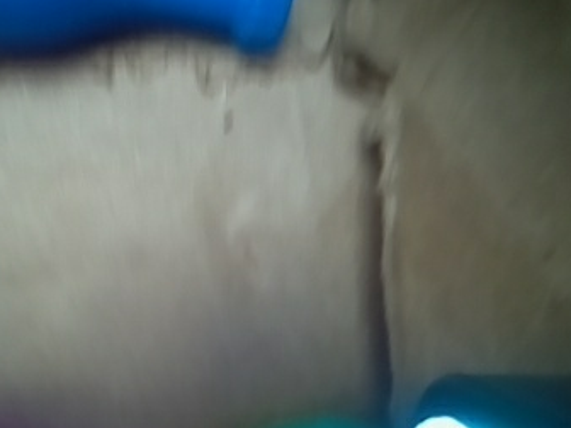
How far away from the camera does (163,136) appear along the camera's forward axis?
3.96 inches

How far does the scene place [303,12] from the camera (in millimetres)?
106

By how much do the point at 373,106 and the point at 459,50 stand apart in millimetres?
20

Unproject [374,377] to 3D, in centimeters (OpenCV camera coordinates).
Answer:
(1.7, 3.0, 10.7)

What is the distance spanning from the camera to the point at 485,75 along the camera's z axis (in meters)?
0.114

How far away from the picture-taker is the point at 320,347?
0.345ft

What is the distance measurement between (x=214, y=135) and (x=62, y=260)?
0.036 meters

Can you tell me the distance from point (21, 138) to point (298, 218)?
0.172 feet

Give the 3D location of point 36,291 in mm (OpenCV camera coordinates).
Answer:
(-44, 14, 94)

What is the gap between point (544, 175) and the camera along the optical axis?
4.57 inches

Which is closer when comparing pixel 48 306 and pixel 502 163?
pixel 48 306

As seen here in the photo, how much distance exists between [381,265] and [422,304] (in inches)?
0.41

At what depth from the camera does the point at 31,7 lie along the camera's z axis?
0.258 ft

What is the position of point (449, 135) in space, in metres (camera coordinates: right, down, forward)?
(0.031, -0.015, 0.112)

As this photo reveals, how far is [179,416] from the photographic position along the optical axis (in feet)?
0.323

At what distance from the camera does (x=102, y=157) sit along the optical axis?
98mm

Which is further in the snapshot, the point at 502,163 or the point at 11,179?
the point at 502,163

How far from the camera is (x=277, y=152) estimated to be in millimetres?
105

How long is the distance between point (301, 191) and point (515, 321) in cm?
4.8
